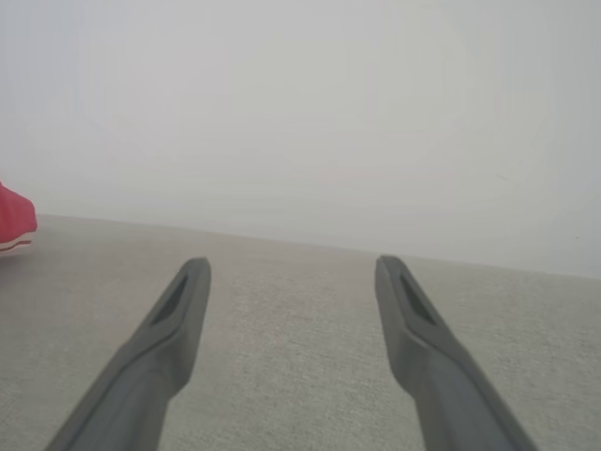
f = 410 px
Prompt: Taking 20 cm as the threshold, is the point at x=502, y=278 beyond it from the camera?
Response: yep

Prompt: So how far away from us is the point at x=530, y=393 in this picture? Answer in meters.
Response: The camera is 0.227 m from the point at x=530, y=393.

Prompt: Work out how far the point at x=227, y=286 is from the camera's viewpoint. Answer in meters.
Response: I'd say 0.326 m.

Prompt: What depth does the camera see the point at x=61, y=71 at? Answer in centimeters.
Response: Maybe 51.9 cm.

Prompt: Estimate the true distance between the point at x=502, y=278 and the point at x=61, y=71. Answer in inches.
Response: Close to 22.6 in.

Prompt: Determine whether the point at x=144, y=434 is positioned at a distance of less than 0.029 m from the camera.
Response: nope

